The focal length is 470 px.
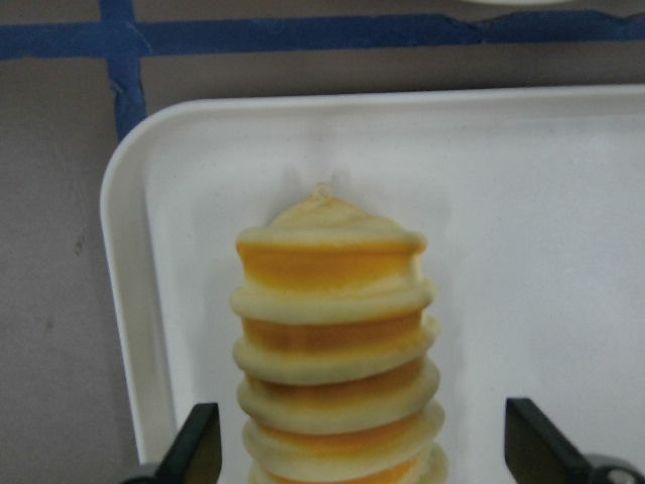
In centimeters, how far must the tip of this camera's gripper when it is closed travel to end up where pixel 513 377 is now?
6.6

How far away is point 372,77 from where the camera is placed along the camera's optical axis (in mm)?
153

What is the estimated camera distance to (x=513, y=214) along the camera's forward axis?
0.166 metres

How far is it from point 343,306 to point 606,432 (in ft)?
0.471

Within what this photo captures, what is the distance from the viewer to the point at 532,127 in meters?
0.159

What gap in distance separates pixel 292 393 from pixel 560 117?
127 millimetres

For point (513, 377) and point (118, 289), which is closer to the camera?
point (118, 289)

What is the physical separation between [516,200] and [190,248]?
0.377ft

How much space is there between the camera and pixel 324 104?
0.476ft

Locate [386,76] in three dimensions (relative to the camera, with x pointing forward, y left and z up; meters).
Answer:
(0.153, -0.019, 0.053)

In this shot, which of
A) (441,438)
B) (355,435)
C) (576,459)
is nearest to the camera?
(576,459)

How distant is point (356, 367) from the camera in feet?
0.417

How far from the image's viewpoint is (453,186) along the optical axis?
16.2 cm

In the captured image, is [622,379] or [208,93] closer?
[208,93]

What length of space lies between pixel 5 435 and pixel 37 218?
8.4cm

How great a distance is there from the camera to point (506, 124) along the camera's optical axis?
158 mm

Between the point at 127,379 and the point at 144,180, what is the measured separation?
0.215ft

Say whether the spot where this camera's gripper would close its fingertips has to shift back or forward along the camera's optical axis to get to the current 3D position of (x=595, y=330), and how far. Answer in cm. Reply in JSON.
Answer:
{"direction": "forward", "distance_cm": 2.1}

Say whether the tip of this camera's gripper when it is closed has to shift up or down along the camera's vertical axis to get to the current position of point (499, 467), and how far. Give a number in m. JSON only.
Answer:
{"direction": "down", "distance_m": 0.034}

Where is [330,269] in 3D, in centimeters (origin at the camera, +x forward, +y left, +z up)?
(12.6, 0.0, -0.8)

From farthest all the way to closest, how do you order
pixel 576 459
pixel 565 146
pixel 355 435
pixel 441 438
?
pixel 441 438, pixel 565 146, pixel 355 435, pixel 576 459

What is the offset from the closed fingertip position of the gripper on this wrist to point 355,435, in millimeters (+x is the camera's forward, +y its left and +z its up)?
(-26, 3, 4)

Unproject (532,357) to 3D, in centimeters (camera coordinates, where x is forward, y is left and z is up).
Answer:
(18.1, -7.9, -4.6)

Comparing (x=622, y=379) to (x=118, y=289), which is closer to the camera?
(x=118, y=289)

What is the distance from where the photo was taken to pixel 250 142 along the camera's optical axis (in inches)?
5.96

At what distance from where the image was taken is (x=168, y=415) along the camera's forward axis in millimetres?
171

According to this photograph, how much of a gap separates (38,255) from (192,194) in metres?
0.057
